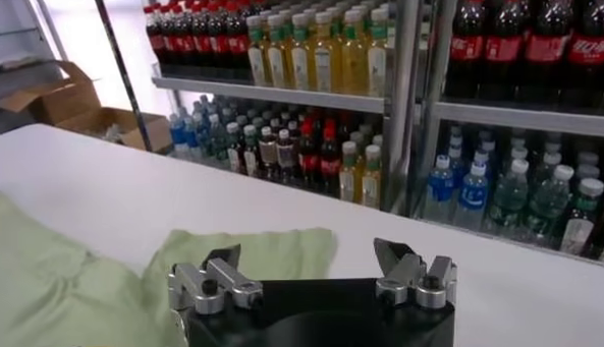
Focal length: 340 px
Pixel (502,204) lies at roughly 81 centimetres from the camera.
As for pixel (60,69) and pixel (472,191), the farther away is pixel (60,69).
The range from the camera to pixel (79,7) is 230 centimetres.
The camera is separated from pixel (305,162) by 105 centimetres.
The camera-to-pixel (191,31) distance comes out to 106 centimetres.
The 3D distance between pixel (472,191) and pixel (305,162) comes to 47 centimetres.
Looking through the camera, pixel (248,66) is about 103 centimetres away.
